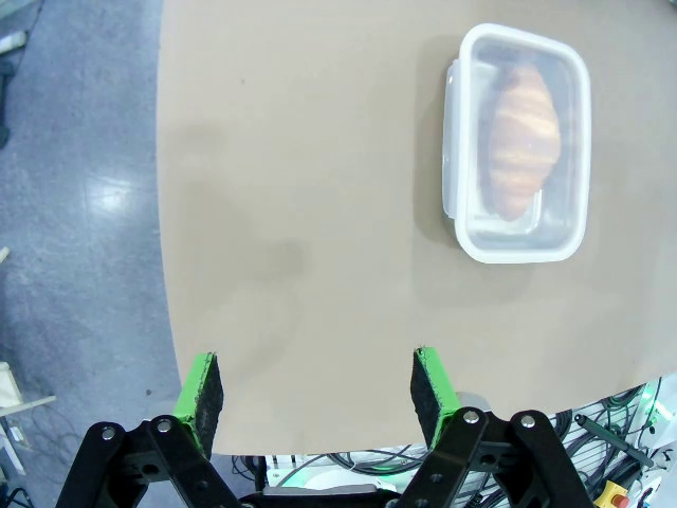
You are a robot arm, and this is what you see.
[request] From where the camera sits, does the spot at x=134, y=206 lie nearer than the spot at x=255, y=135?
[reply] No.
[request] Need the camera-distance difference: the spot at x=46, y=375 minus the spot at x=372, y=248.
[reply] It's 33.5 inches deeper.
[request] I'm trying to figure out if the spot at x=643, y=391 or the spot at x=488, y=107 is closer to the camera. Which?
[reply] The closer one is the spot at x=488, y=107.
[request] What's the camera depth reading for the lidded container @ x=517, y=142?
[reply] Close to 13.0 inches.
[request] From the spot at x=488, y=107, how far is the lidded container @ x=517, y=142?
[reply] I'd say 1.8 inches.
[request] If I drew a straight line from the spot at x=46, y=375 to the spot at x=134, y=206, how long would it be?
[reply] 33.3 inches or so.
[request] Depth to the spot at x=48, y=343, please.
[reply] I'd estimate 45.7 inches.
